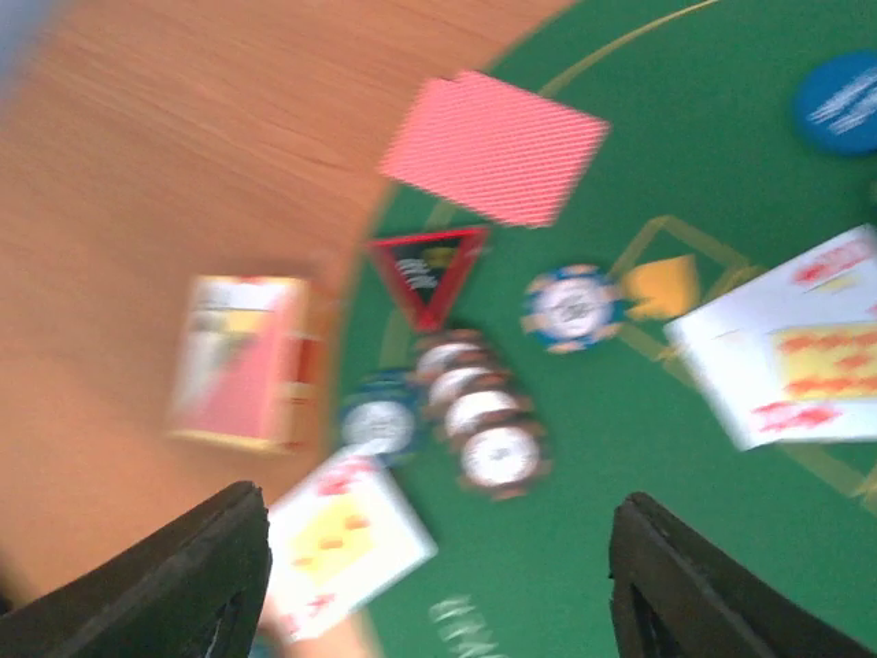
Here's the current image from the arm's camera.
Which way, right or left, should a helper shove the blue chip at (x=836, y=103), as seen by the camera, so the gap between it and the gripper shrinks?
left
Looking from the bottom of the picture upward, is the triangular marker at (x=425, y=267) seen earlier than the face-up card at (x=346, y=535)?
no
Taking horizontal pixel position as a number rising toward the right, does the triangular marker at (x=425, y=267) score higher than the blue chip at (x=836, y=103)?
no
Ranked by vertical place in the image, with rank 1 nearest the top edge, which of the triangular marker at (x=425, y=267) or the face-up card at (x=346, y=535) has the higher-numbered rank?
the face-up card
